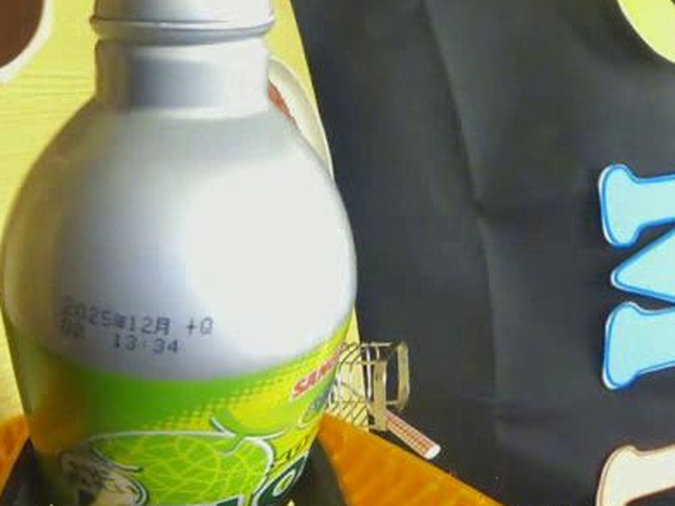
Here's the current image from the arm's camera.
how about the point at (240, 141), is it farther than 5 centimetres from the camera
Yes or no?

Yes.

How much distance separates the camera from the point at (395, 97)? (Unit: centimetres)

~72.4 centimetres.

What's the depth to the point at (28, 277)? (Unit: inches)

~3.1 inches.

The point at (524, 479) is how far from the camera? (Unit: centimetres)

~78.6 centimetres.

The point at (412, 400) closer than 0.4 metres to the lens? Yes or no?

No.

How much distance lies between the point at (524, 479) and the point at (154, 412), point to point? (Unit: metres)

~0.865 metres.

